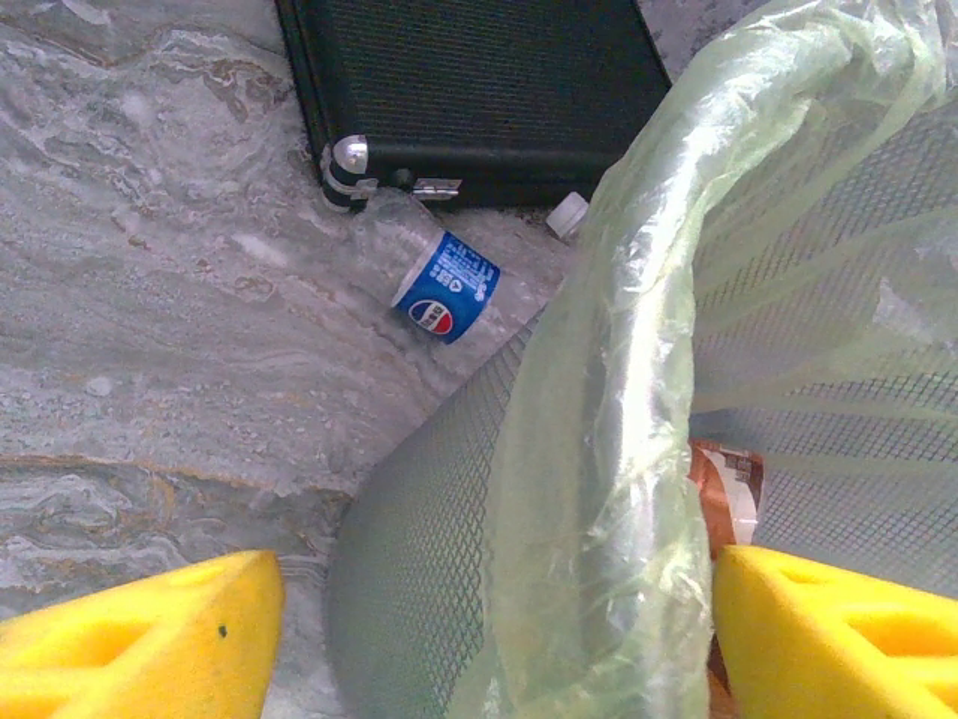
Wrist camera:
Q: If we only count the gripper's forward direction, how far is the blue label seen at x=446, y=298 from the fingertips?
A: about 24.8 cm
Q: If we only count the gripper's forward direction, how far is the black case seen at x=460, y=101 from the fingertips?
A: about 33.6 cm
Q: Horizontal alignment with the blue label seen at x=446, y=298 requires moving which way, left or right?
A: left
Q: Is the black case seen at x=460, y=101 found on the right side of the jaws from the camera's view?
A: nope
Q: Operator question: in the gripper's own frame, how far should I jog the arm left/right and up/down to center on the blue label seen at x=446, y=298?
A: left: 2.7 cm, then down: 4.1 cm
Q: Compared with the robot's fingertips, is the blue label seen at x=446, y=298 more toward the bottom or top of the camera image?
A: top
